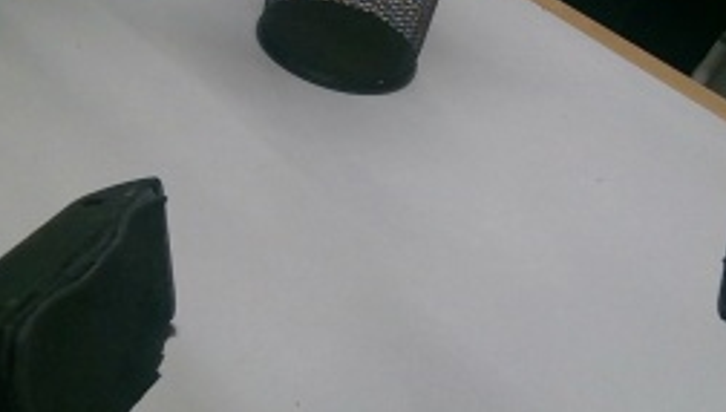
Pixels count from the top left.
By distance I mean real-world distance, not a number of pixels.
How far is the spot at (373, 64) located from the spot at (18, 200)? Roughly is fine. 155 mm
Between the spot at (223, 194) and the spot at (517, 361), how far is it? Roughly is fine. 113 mm
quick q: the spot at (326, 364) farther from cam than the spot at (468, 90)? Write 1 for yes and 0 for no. 0
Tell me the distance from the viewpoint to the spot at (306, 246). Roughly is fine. 214 mm
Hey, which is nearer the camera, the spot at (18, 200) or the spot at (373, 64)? the spot at (18, 200)
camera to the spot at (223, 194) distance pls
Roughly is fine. 221 mm
